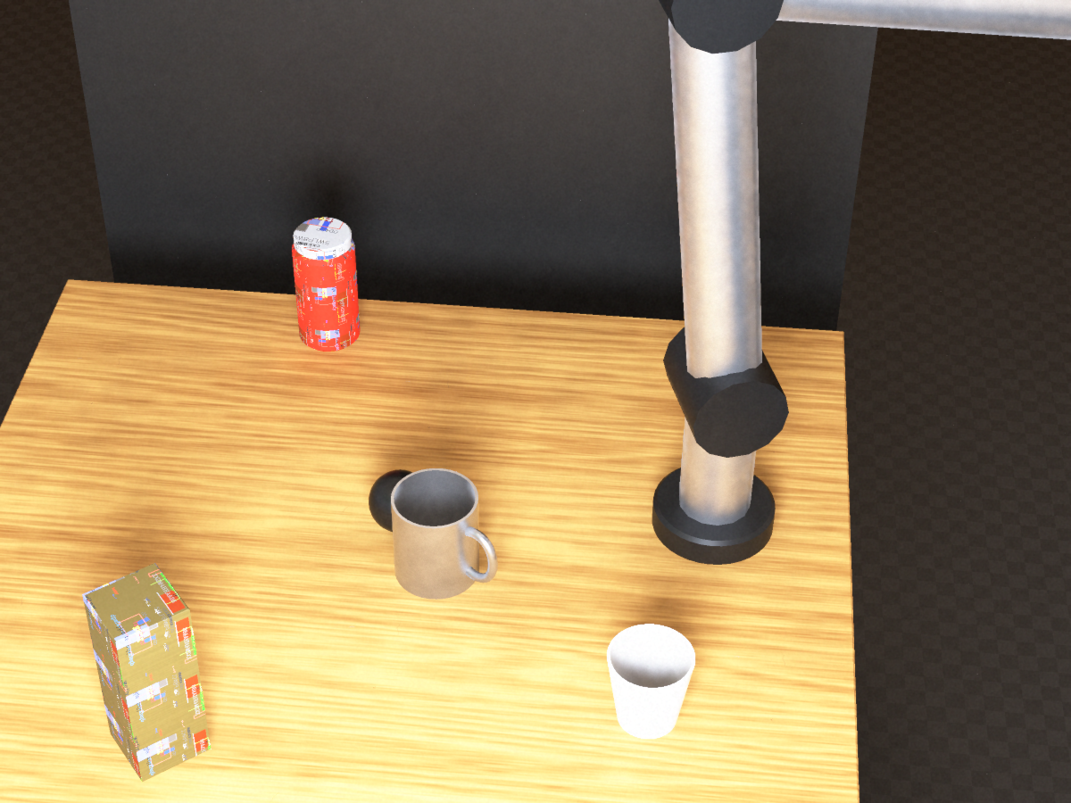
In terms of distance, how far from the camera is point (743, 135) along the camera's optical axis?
1753 millimetres

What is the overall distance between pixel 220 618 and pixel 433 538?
9.24 inches

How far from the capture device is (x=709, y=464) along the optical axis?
2011mm

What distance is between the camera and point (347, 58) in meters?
2.409

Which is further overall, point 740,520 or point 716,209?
point 740,520

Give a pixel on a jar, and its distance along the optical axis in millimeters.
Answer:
[326,284], 2258 millimeters

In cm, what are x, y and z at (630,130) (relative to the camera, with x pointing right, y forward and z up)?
(11.7, 243.7, 33.3)

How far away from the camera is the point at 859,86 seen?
2.365 meters

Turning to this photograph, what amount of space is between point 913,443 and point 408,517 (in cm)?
134.8

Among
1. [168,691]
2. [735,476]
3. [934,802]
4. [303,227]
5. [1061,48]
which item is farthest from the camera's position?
[1061,48]

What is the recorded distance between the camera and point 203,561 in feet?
6.777

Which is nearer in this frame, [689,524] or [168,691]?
[168,691]

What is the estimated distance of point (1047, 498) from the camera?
3.085 meters

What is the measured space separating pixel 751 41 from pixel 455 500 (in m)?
0.616

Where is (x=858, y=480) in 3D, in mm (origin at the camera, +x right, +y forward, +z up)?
(507, 3113, -124)

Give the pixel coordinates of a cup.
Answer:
(649, 667)

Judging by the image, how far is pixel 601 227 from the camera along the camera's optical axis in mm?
2536

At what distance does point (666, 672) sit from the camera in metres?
1.910

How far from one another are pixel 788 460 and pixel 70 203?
1912 millimetres
